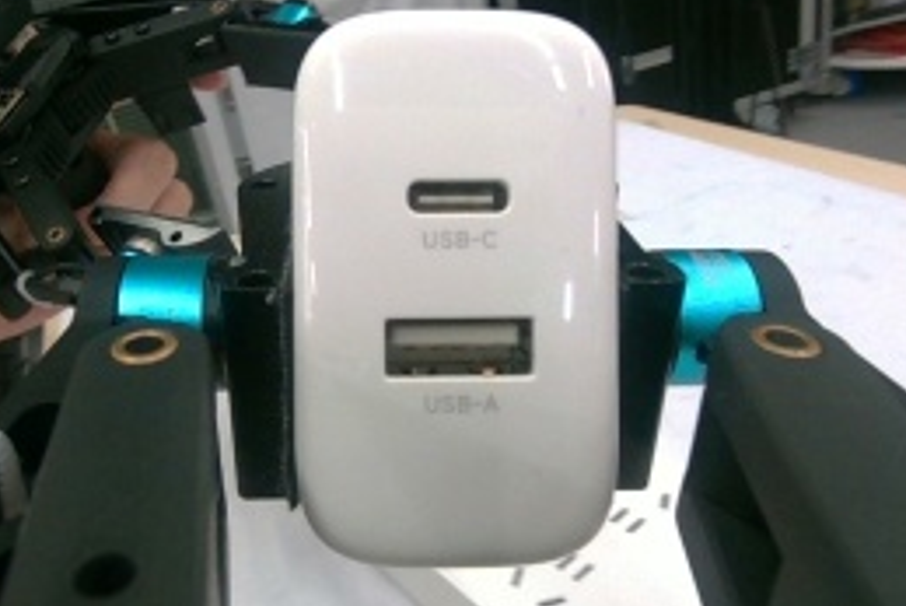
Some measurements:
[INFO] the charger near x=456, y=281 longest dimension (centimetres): 5.7
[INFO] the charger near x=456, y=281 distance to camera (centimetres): 7.7
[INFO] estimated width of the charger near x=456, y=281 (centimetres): 3.3
